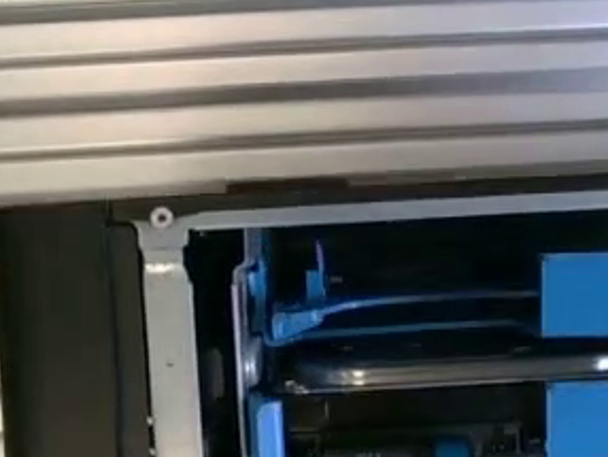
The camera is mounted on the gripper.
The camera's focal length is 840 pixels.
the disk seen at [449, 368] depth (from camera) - 21 centimeters.
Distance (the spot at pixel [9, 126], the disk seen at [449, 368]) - 24 centimeters.
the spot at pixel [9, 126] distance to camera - 37 centimeters.
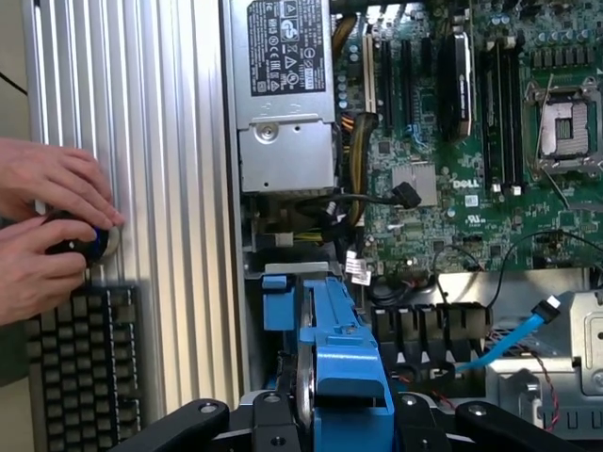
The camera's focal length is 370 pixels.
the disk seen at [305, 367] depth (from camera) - 11 centimeters.
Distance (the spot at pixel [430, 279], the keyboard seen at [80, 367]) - 40 centimeters.
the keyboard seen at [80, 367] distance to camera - 40 centimeters.
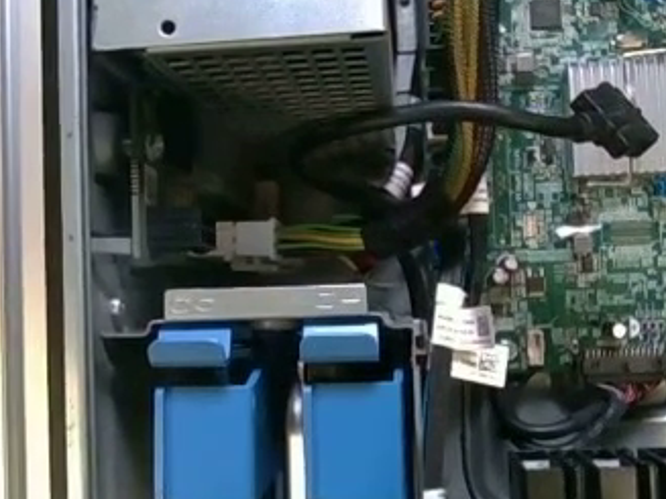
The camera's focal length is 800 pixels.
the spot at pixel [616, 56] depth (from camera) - 30 centimeters.
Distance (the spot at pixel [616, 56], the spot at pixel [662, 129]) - 3 centimeters.
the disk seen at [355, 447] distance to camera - 17 centimeters.
